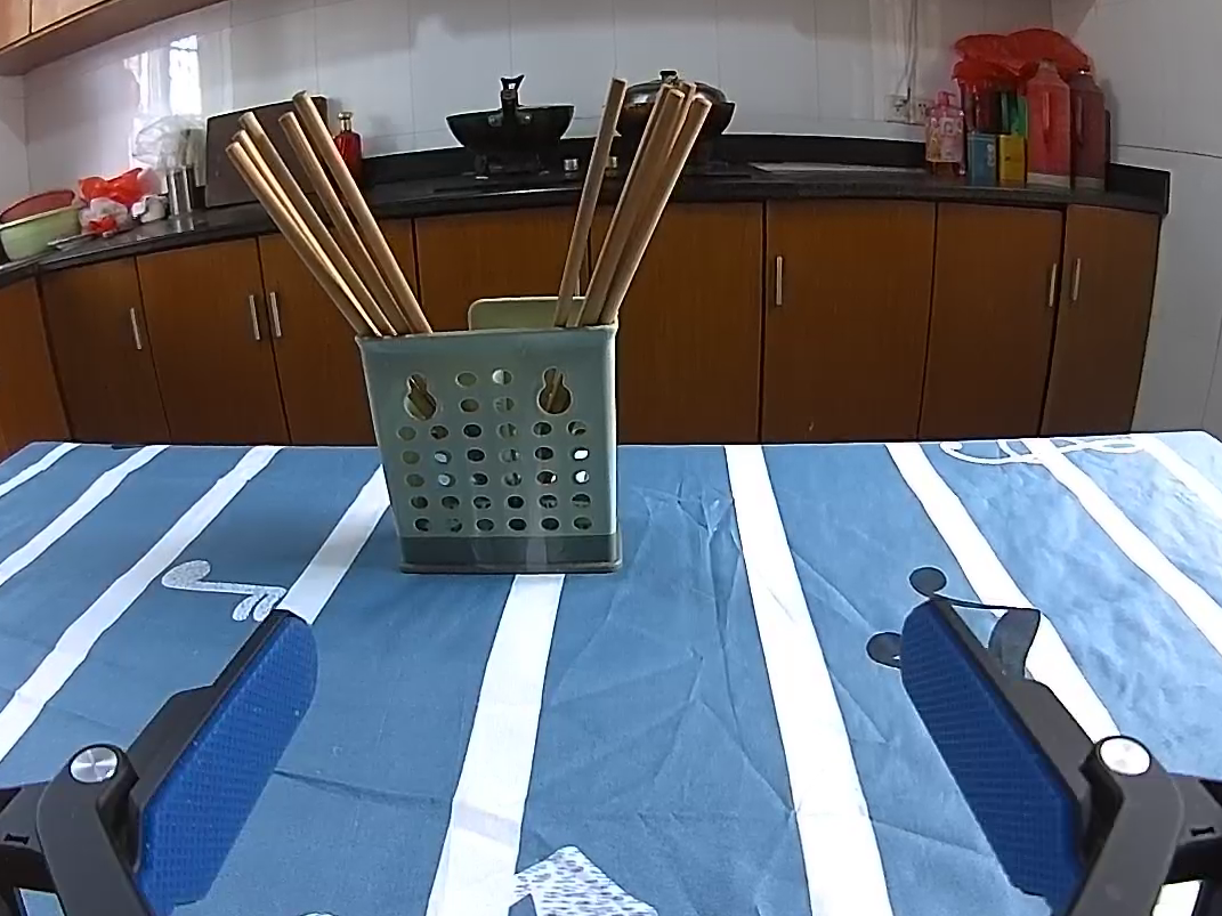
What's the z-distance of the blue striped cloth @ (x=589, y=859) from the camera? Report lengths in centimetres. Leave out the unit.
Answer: 21.8
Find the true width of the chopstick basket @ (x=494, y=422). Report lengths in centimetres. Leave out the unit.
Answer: 12.8
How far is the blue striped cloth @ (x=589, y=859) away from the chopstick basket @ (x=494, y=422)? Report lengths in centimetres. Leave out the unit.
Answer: 21.8
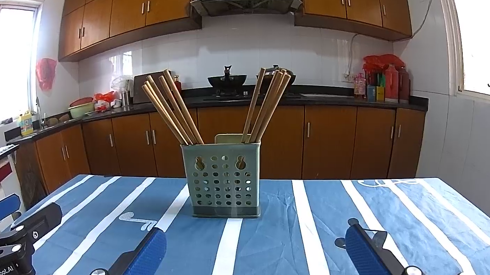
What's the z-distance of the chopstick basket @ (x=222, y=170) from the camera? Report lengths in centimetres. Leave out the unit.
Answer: 36.2
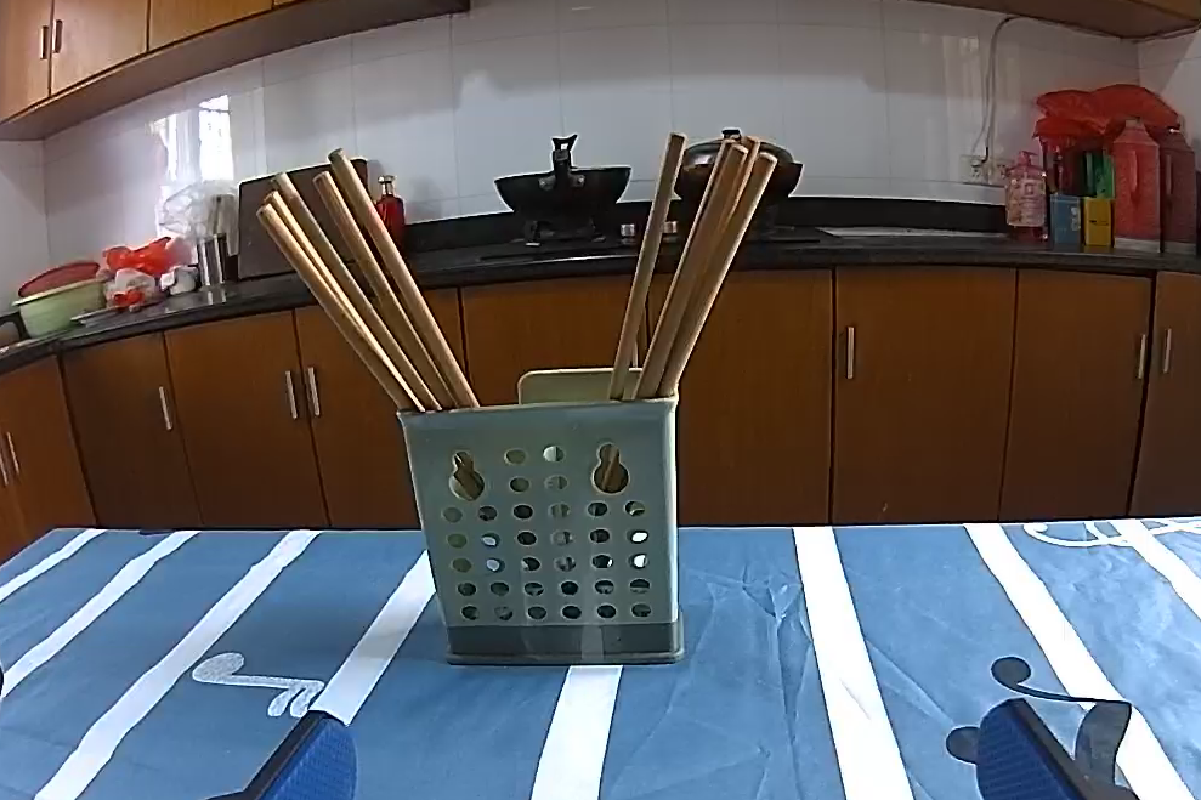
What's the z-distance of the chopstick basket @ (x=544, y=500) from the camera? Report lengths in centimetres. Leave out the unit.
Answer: 35.9
